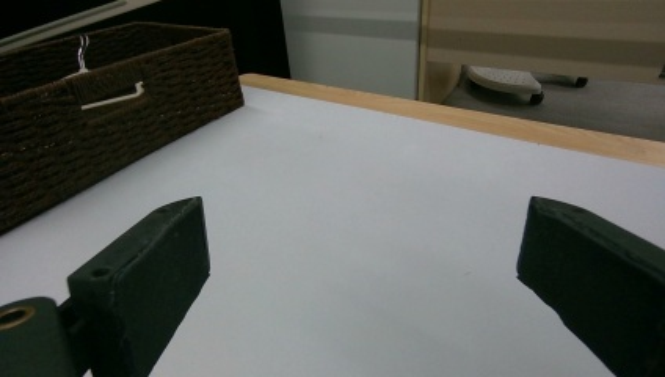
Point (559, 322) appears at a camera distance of 23 centimeters.
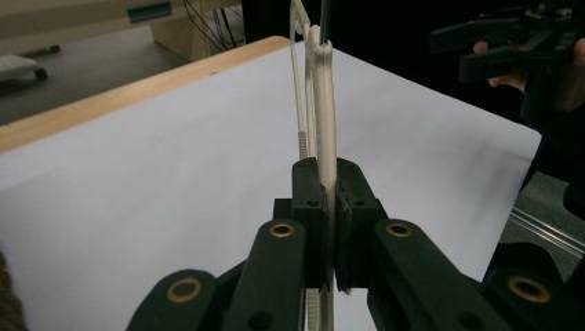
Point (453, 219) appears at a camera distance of 34 centimeters.
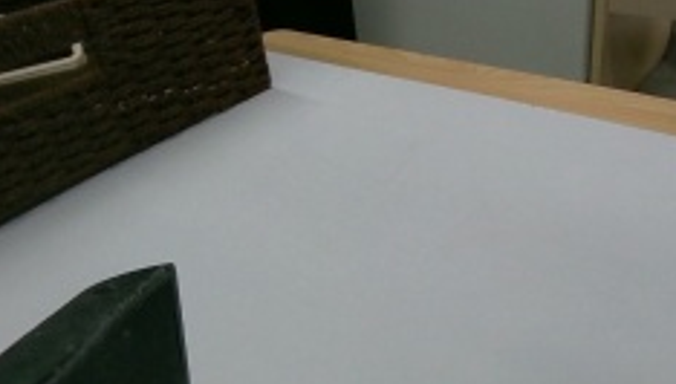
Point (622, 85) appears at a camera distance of 164 centimeters.
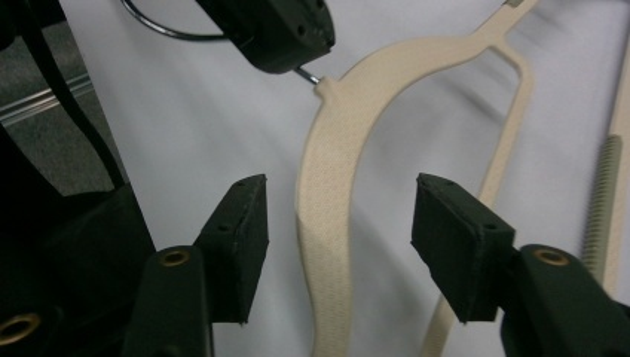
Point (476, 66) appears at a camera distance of 18 centimeters.
